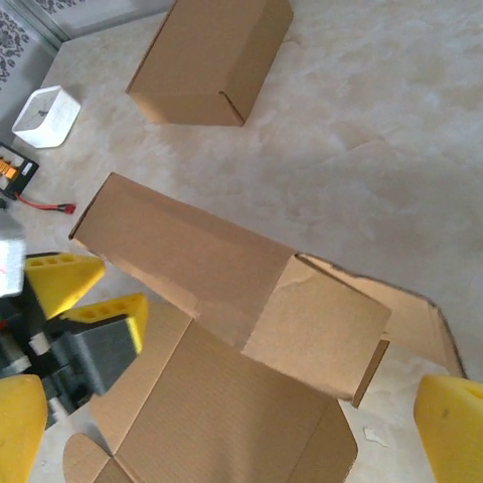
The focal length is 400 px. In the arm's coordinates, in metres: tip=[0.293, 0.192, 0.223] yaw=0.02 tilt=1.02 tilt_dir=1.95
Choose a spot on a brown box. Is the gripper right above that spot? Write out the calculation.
Brown box: at (202, 413)
Going straight down, the gripper lands at: (388, 429)
Offset right in the picture ≈ -0.143 m
Offset up in the picture ≈ 0.016 m
Picture right, in the arm's axes = (cos(yaw), sin(yaw)) = (cos(0.02), sin(0.02)) = (1.000, 0.020)
Picture up, in the arm's axes = (-sin(yaw), cos(yaw)) = (-0.020, 1.000)
Move = offset right × picture right + offset up × picture up = -0.143 × (1.000, 0.020) + 0.016 × (-0.020, 1.000) = (-0.143, 0.013) m
Target = tip + move = (0.293, 0.192) + (-0.143, 0.013) = (0.150, 0.205) m
Distance to move = √((-0.143)² + 0.013²) = 0.144 m
Lined up (within 0.02 m)? 0.144 ≥ 0.02, so no
